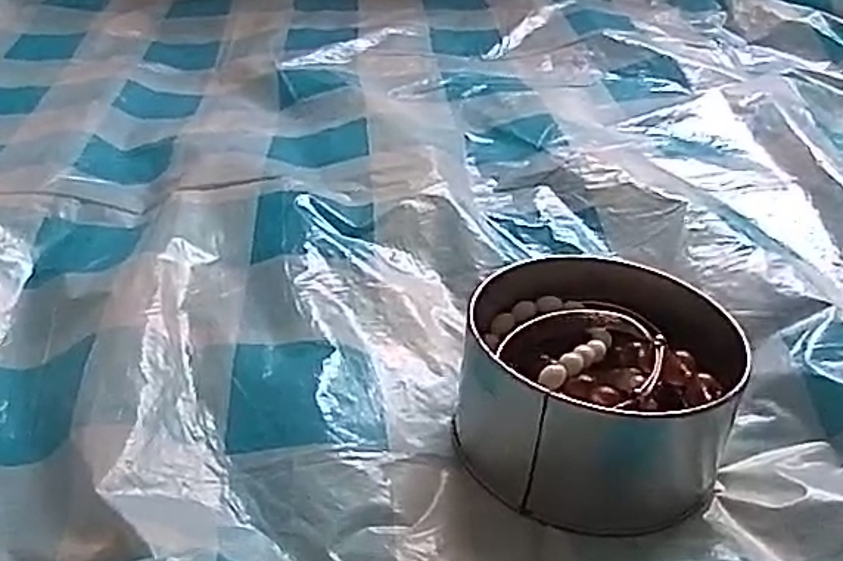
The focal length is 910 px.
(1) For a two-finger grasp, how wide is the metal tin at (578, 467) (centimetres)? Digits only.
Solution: 8.9
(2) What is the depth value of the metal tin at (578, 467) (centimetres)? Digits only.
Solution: 27.5
